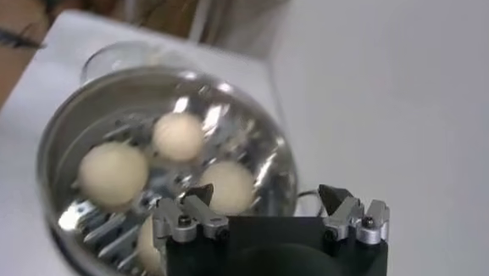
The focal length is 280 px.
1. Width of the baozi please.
Around 0.075 metres across.
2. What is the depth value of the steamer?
Around 0.321 metres.
